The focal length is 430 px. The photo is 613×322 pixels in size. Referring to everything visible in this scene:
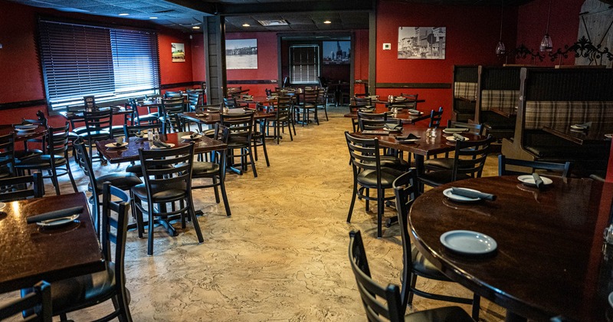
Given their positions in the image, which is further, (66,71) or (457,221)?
(66,71)

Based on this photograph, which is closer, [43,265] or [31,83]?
[43,265]

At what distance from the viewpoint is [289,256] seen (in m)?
3.26

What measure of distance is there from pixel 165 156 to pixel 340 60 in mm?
13809

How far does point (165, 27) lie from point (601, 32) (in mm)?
9994

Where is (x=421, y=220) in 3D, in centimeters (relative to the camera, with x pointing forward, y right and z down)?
(180, 48, 25)

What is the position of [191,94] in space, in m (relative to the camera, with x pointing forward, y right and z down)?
(9.69, -2.60, -1.49)

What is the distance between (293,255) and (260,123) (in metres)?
3.87

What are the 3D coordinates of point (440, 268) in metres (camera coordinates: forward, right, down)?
(1.49, 0.47, 0.37)

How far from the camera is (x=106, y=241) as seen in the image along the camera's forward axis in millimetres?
2164

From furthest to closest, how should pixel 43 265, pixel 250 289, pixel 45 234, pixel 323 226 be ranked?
pixel 323 226
pixel 250 289
pixel 45 234
pixel 43 265

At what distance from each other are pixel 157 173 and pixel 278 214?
1.27 m

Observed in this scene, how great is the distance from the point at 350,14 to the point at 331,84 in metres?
4.95

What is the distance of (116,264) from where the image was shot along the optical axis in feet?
6.45

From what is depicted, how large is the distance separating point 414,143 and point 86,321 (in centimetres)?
267

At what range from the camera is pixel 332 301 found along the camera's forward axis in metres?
2.64

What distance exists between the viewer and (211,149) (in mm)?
3758

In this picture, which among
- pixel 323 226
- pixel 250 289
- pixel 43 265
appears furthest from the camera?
pixel 323 226

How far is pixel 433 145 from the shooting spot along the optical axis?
3529mm

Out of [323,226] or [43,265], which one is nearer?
[43,265]

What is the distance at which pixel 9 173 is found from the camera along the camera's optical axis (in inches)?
167

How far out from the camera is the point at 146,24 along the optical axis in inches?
424

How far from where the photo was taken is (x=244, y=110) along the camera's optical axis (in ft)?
19.6
